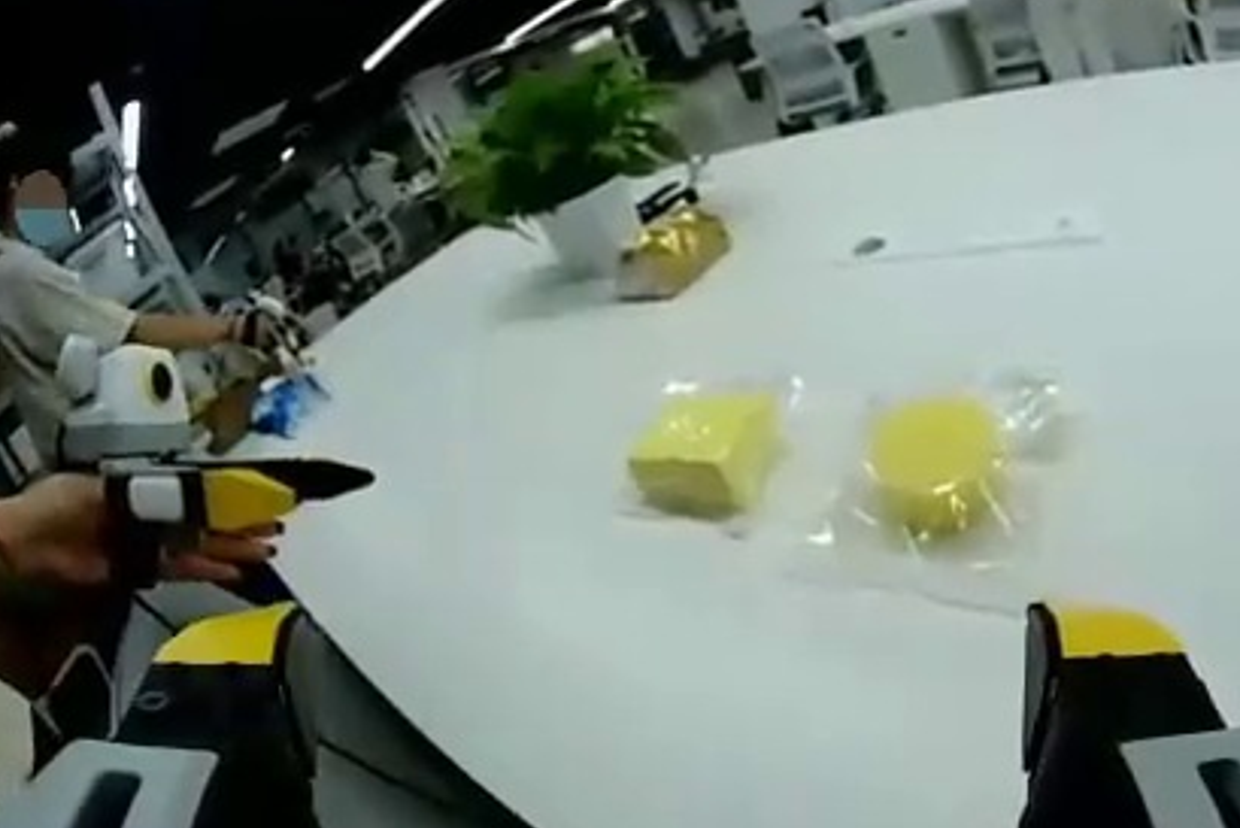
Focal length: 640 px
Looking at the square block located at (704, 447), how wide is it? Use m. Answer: Roughly 0.098 m.
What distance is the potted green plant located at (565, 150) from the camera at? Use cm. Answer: Roughly 87.2 cm.
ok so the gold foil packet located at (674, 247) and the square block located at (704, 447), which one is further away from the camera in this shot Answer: I think the gold foil packet.
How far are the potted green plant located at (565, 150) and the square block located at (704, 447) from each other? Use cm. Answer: roughly 59.6 cm
